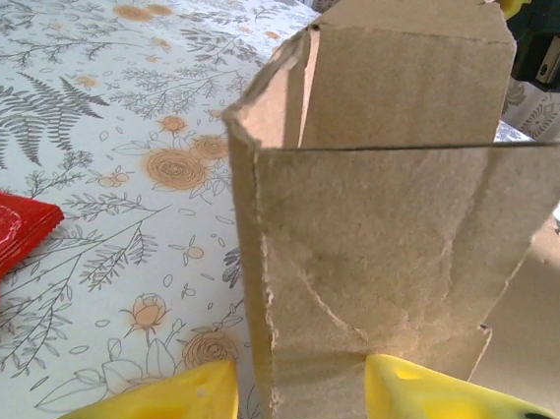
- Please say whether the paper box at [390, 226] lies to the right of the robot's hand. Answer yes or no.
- yes
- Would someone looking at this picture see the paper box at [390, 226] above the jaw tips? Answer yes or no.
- Yes.
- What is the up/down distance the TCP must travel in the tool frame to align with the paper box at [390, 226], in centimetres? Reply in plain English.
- 4.3 cm up in the wrist view.
